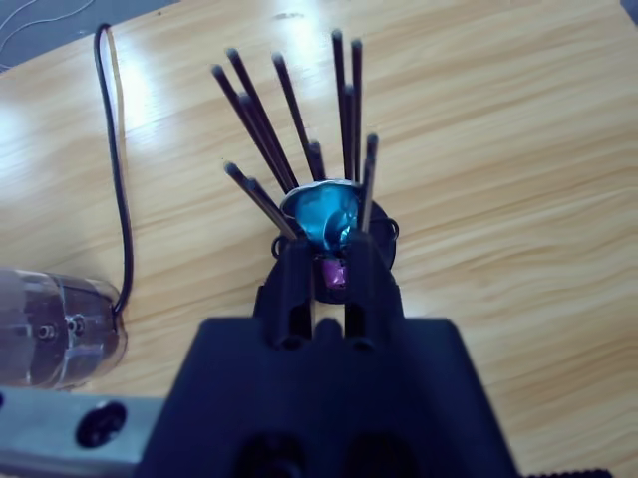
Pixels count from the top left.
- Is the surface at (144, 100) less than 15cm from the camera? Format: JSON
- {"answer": false}
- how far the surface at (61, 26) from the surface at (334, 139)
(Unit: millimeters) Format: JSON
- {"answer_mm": 1936}
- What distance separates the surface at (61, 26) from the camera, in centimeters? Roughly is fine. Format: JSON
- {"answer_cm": 136}
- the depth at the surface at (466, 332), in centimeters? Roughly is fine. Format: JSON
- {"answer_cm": 26}
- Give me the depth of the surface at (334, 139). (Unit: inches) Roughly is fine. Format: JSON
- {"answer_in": 12}
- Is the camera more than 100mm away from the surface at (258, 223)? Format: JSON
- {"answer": true}
